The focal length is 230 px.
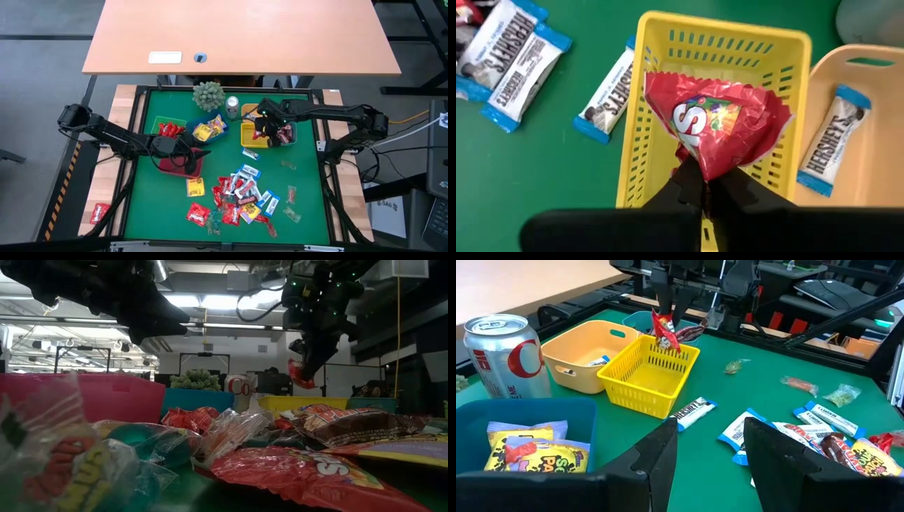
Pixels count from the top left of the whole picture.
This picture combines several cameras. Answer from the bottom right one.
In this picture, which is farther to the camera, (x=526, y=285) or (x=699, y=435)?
(x=526, y=285)

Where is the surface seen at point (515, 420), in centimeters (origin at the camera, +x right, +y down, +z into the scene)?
(-17.9, 3.5, 24.0)

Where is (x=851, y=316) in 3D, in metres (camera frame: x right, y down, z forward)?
(0.373, -0.156, 0.491)

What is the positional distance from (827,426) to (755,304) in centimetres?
33.4

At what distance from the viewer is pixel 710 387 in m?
0.413

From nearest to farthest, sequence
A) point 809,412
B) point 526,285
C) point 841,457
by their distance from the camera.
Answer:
point 841,457
point 809,412
point 526,285

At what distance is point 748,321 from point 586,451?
55.6 centimetres

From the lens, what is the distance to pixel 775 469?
0.072m

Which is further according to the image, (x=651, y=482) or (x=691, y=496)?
(x=691, y=496)

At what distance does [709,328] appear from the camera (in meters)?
0.601

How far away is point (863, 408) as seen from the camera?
43.1 cm

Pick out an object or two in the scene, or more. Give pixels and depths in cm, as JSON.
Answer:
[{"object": "pale yellow bin", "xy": [586, 358], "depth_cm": 42.1}, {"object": "silver can", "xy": [504, 354], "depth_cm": 22.9}, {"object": "blue bin", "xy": [498, 414], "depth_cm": 23.3}]

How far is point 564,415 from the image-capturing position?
0.254 m

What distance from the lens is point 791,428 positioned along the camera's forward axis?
30.6 cm

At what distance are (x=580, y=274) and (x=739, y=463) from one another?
878mm

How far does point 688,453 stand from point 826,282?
3.406 ft

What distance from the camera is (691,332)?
43.1cm

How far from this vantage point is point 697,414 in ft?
1.114
